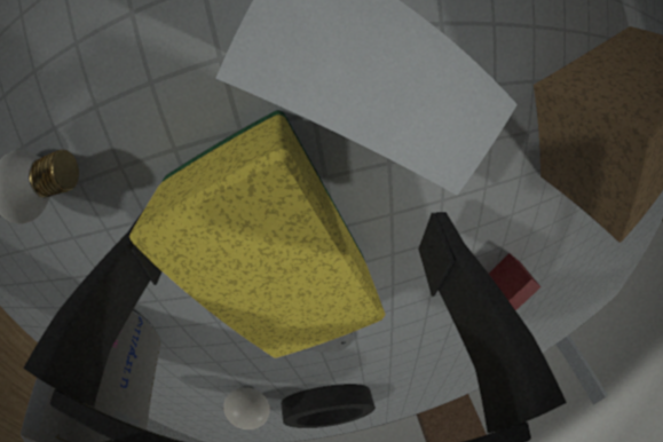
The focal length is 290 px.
Is my hand nearer to the box at (610, 128) or to the sponge at (260, 242)?
Answer: the sponge
Relative to the gripper, how far over to the left or right is the point at (378, 339)? (Unit: centimeters)
Answer: right: 5.5 centimeters
What distance lies between the bulb and the tips of the gripper? (Unit: centimeters)
Answer: 10.9 centimeters
Align with the roll of tape at (325, 402): left or right?
Answer: right
How far are the gripper fingertips from the ball? (Unit: centimeters)
Answer: 19.8 centimeters
